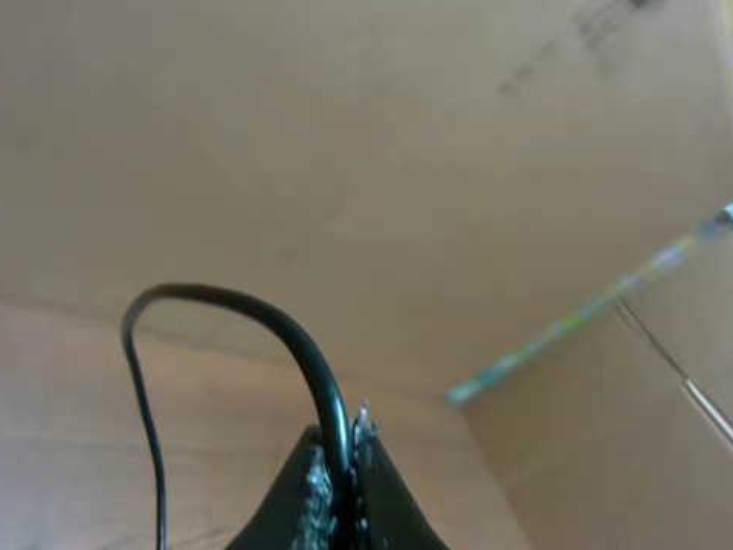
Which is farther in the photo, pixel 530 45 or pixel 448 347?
pixel 448 347

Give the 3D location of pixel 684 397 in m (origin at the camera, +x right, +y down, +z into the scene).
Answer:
(0.603, 0.234, 0.956)

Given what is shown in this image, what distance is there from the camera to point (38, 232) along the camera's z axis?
0.48 metres

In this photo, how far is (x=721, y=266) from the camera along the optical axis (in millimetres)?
984

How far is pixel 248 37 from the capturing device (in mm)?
426

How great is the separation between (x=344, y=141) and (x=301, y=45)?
118 millimetres

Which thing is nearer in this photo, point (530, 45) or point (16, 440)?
point (16, 440)

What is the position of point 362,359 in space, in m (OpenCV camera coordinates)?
(-0.008, 0.156, 0.913)

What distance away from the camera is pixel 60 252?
504 millimetres

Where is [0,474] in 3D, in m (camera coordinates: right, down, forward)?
(-0.312, 0.170, 0.406)

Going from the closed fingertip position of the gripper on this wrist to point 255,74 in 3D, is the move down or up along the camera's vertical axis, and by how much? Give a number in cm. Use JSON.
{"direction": "up", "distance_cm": 21.8}

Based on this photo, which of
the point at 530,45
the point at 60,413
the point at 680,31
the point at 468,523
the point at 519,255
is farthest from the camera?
the point at 468,523

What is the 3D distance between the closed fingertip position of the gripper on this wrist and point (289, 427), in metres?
0.66

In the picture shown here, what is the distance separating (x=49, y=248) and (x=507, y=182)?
0.57 meters

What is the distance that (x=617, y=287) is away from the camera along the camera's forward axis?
3.580 feet

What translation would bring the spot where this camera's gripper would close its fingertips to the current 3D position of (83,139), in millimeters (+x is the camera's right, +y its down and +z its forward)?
(-249, -155, 337)

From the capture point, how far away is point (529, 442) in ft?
3.63

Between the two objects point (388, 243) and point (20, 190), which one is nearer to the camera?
point (20, 190)

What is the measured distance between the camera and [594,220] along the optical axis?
0.86 meters

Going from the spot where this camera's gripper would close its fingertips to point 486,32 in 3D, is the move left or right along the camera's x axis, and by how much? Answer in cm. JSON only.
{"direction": "right", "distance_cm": 12.8}

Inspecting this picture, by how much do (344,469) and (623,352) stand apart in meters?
1.11

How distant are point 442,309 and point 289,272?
1.082 feet

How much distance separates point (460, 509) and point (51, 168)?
2.805ft

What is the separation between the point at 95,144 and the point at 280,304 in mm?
335

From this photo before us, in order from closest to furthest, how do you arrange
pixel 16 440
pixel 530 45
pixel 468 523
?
pixel 16 440 → pixel 530 45 → pixel 468 523

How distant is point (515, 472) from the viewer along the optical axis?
1105 mm

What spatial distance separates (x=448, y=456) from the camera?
1029mm
